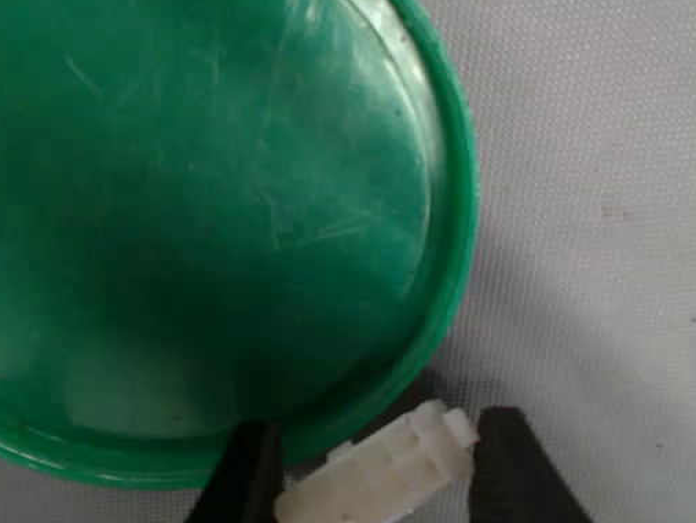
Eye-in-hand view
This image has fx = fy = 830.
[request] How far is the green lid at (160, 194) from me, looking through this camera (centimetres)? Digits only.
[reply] 10.5
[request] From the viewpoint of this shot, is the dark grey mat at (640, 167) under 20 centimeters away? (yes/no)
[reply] Yes.
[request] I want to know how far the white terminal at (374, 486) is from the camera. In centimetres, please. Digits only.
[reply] 10.6
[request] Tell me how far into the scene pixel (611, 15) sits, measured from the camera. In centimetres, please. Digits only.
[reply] 10.2
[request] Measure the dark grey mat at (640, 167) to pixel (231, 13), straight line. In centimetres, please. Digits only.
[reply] 5.6
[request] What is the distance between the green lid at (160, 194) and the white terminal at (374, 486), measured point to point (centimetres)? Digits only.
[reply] 4.6
